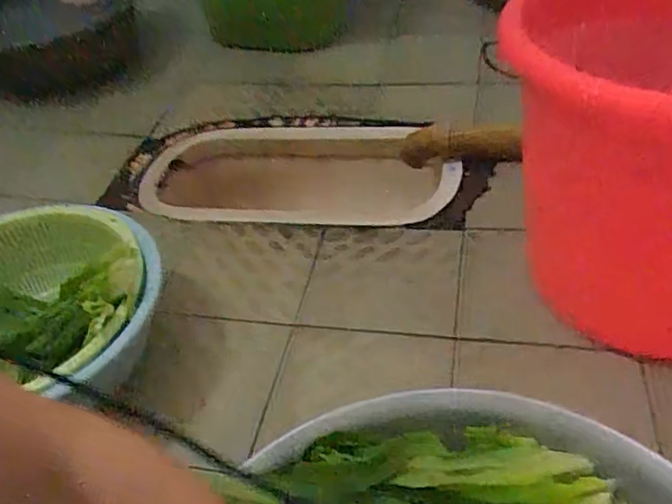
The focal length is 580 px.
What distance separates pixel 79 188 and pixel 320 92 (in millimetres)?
515

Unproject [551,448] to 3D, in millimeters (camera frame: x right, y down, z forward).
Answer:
(169, 154, 457)

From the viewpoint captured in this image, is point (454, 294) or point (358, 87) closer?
point (454, 294)

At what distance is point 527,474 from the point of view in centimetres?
44.2

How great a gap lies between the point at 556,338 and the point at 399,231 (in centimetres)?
27.5

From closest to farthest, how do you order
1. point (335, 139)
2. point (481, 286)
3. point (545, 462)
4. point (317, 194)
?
point (545, 462) < point (481, 286) < point (335, 139) < point (317, 194)

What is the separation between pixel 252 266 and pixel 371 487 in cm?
46.9

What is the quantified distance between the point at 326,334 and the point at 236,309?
0.426 ft

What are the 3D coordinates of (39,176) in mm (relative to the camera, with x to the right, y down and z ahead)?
(-577, -148, 1132)

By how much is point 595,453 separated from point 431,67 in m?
0.761

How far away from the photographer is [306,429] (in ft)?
1.550

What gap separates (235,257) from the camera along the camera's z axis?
0.876 meters

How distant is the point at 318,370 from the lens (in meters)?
0.747

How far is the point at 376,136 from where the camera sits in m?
1.075

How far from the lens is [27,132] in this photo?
113.3 centimetres

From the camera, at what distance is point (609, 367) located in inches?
25.23

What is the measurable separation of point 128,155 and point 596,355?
883mm

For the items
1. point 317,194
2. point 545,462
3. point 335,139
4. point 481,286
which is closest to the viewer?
point 545,462

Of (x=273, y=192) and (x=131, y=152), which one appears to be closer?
(x=131, y=152)

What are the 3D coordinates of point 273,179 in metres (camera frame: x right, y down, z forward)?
(-0.132, -0.152, 1.219)

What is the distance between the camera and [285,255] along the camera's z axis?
0.845 metres

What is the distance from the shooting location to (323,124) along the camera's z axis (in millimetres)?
1112

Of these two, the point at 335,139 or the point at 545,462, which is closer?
the point at 545,462
